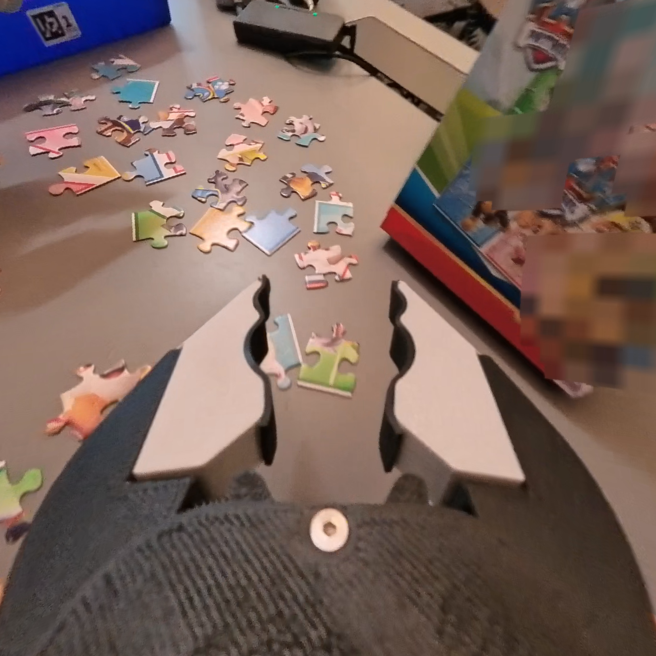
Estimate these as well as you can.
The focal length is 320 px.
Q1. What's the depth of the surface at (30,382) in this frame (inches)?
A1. Approx. 7.9 in

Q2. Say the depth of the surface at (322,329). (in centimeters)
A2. Approx. 23.1 cm

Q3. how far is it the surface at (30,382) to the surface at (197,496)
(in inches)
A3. Approx. 8.2 in

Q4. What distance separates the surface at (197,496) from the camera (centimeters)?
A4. Approx. 6.4 cm

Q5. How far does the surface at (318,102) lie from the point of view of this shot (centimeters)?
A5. Approx. 34.4 cm

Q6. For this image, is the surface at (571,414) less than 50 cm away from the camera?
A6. Yes

